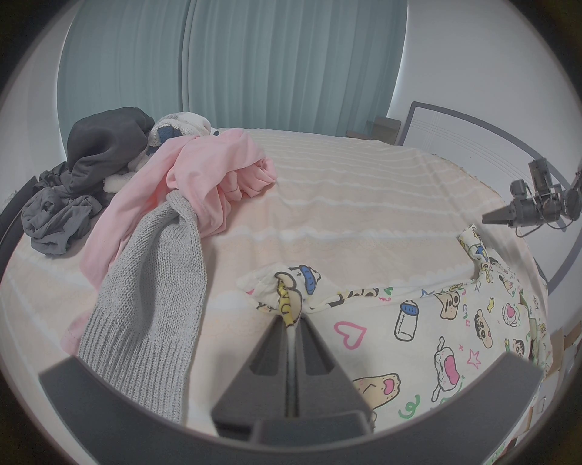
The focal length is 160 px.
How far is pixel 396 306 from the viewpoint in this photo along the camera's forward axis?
0.339ft

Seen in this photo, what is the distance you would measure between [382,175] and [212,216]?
1.528 feet

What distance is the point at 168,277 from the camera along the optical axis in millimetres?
102

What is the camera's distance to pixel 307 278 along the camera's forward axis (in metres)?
0.085

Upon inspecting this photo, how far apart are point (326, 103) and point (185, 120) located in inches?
49.59

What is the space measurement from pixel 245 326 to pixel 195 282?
50 millimetres

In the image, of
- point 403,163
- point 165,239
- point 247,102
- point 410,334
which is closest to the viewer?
point 410,334

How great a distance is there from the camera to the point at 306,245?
0.167m

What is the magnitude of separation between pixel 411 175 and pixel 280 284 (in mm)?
650

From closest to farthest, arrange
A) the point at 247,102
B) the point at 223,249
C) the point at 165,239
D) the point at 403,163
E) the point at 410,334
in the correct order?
the point at 410,334 → the point at 165,239 → the point at 223,249 → the point at 403,163 → the point at 247,102

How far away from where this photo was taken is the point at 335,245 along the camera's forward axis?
6.75 inches

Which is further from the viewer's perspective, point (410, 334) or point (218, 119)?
point (218, 119)

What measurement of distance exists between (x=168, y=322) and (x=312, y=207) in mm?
211

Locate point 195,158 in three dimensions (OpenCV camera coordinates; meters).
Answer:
(-0.091, -0.071, 0.128)

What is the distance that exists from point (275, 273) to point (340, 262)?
9.6 centimetres

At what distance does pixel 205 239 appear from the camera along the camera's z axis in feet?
0.498

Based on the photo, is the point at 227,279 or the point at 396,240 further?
the point at 396,240

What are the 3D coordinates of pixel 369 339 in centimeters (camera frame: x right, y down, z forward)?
(5.2, 7.1, 8.5)

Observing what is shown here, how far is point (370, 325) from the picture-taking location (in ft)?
0.300

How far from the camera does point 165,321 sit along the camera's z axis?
8.4cm

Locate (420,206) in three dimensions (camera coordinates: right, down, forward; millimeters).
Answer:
(300, -62, 297)

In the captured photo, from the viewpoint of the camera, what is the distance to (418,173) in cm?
49.6
